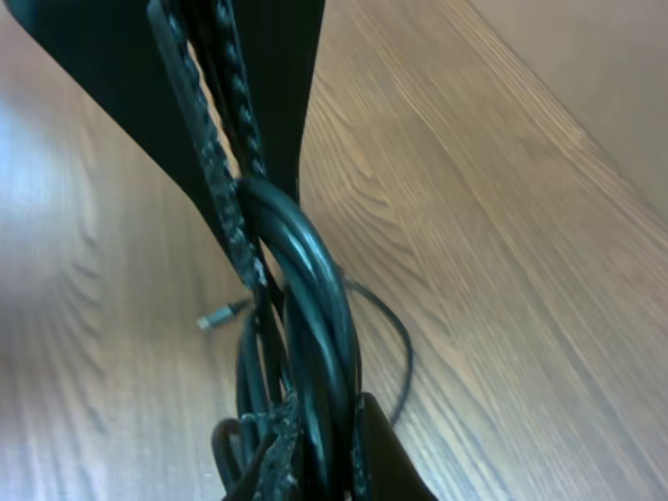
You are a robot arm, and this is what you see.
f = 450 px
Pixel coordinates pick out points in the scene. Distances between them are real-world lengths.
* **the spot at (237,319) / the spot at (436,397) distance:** 7.0 in.
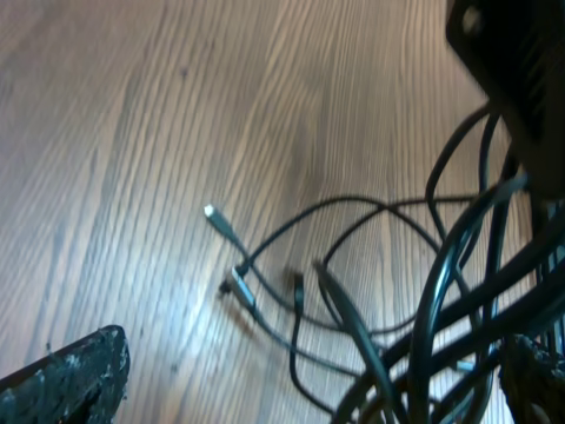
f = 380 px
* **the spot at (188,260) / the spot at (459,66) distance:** 17.6 in.
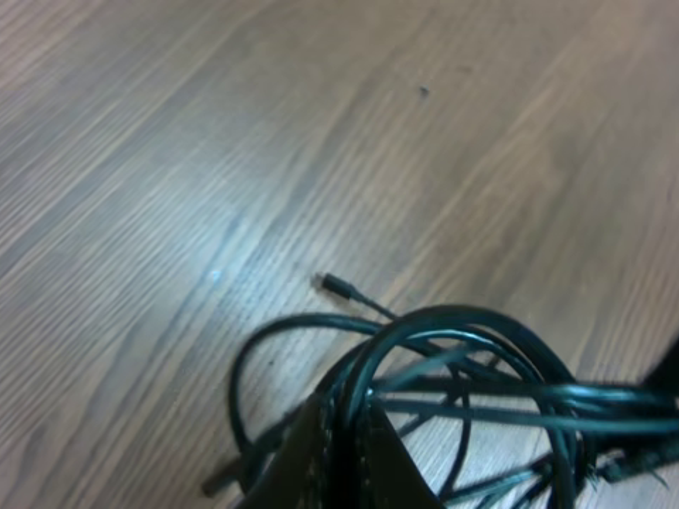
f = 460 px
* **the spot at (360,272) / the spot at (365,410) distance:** 10.6 in.
